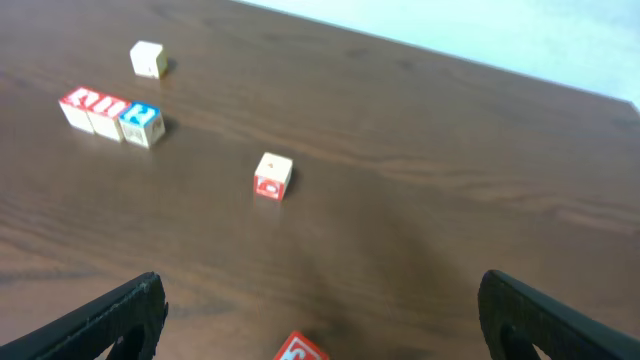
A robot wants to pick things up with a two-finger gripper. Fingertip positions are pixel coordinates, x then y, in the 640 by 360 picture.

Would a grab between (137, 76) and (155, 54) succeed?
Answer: Yes

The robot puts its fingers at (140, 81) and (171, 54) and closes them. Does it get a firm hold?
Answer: Yes

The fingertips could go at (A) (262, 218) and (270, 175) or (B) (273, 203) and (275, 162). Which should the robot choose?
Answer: B

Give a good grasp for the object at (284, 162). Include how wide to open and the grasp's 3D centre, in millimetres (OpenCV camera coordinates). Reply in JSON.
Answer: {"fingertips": [[248, 173], [297, 190]], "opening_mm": 52, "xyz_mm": [-45, 3, 330]}

